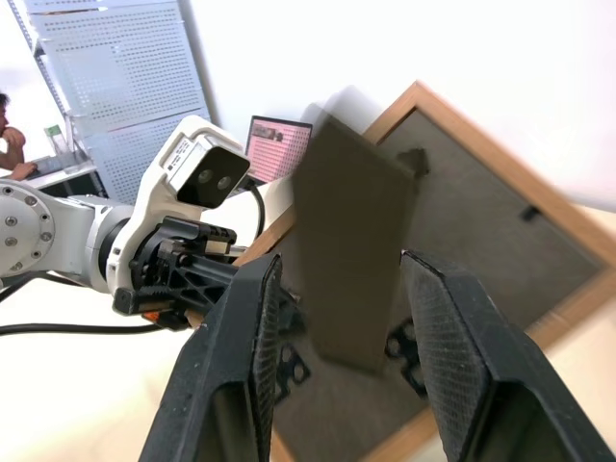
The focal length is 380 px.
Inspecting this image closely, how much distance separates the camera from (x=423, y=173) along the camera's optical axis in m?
0.188

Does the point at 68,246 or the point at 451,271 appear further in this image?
the point at 68,246

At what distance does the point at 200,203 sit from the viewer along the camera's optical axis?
0.241 m

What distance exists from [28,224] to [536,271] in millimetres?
277

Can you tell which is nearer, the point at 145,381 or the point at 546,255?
the point at 546,255

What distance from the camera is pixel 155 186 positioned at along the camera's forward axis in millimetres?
220

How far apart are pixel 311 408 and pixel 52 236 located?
0.192 meters

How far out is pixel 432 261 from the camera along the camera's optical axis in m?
0.088

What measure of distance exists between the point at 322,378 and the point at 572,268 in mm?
128

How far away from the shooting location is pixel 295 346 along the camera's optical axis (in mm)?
204

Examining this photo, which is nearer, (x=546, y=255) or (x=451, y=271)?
(x=451, y=271)

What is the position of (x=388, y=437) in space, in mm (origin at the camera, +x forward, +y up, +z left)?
(186, -102, -42)

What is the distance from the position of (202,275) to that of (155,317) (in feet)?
0.130

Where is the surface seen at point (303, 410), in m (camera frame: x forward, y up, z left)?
(0.204, -0.097, 0.000)

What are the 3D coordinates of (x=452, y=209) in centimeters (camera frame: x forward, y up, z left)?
(17.9, 1.0, -7.1)

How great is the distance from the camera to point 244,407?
0.060 metres

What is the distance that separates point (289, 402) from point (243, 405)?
161 mm

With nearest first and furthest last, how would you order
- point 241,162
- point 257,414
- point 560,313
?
point 257,414
point 560,313
point 241,162

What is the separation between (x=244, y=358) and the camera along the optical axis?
6.1cm

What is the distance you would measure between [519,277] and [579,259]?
2.5 centimetres

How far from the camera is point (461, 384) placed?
2.58 inches

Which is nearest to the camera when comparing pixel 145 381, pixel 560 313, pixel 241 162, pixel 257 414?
pixel 257 414

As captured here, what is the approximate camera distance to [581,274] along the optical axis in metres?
0.159
